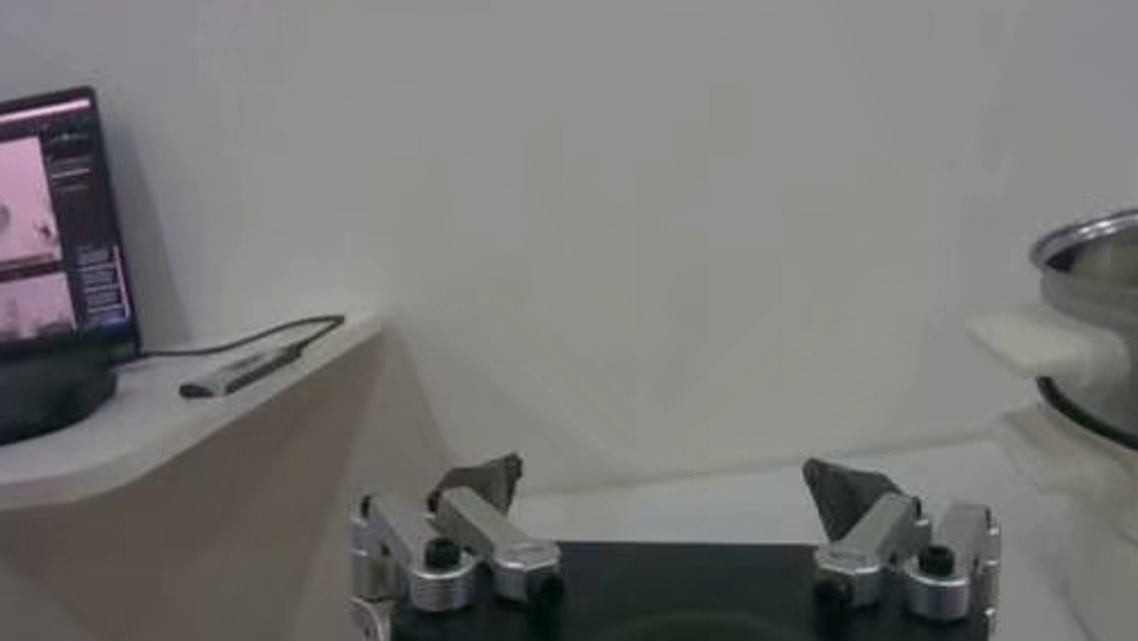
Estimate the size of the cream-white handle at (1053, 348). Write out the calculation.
True span ≈ 7.8 cm
Edge pixels: (977, 319), (1124, 375)
Span in the image = √((1124 − 977)² + (375 − 319)²) = 157 px
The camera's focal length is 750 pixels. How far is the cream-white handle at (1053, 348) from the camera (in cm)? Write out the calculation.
Depth = focal length × true span / span in the image = 750 × 7.8 / 157 = 37.3 cm
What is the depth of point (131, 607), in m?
0.821
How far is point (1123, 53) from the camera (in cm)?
60.6
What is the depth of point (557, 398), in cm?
71.9
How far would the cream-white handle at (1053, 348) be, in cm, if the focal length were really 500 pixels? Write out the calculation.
Depth = focal length × true span / span in the image = 500 × 7.8 / 157 = 24.8 cm
